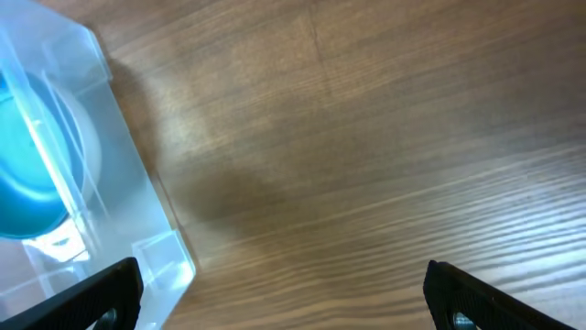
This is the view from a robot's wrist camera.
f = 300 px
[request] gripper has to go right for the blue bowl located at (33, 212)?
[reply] nope
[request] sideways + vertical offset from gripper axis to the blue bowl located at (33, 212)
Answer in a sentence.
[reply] The in-plane displacement from the gripper axis to the blue bowl located at (33, 212) amounts to 12.9 in left and 5.5 in down.
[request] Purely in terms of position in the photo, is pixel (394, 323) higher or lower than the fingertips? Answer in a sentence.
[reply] In the photo, pixel (394, 323) appears lower than the fingertips.
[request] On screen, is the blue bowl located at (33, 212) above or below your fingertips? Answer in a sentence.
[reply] The blue bowl located at (33, 212) appears above the fingertips in the photo.
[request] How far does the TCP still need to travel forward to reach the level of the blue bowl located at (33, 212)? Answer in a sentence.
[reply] Along the tool axis, the blue bowl located at (33, 212) sits beyond the tool tip by 9.4 in.
